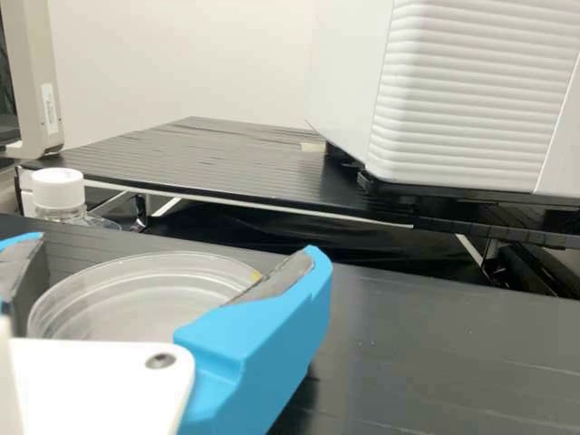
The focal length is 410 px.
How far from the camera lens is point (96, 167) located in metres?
0.461

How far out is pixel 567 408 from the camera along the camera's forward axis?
165 mm

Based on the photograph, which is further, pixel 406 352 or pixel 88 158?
pixel 88 158

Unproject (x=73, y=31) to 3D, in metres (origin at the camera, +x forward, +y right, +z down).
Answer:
(1.011, -0.532, -0.458)

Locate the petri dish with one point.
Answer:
(137, 304)

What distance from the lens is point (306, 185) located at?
1.554 ft

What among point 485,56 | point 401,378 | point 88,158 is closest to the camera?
point 401,378

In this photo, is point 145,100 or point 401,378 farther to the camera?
point 145,100

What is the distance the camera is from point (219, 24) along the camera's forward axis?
3.188ft

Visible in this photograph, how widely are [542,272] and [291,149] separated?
1.366 feet

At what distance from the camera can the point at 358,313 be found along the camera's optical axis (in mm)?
217

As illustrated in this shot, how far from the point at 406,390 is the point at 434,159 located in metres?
0.202

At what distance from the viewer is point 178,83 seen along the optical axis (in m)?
1.027

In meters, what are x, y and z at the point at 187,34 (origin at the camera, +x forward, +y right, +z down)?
(0.987, -0.246, -0.437)

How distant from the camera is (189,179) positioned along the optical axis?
44.3 centimetres

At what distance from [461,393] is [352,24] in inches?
15.11

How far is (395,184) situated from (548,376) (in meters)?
0.197

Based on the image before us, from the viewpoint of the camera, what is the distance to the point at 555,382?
0.588 ft
